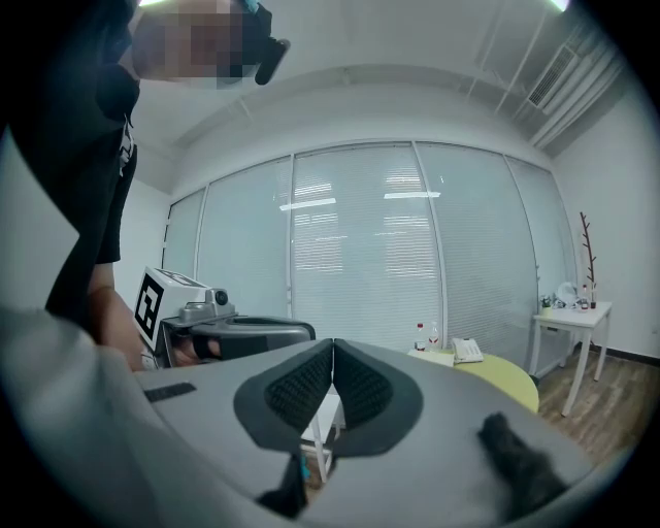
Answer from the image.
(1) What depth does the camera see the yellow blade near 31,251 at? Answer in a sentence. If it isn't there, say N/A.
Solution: N/A
